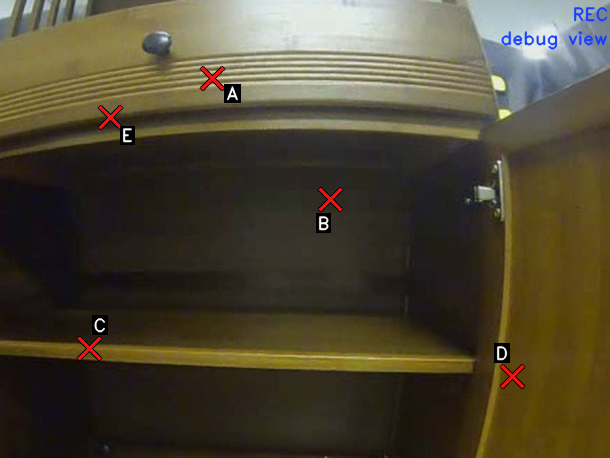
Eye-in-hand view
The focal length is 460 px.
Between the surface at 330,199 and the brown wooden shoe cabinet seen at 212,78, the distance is 38 centimetres.
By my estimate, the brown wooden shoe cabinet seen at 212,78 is 35 centimetres from the camera.
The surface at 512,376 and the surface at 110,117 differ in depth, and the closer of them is the surface at 512,376.
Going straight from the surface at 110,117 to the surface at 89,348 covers 24 centimetres.
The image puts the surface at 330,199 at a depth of 71 centimetres.
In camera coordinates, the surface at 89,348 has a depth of 35 centimetres.
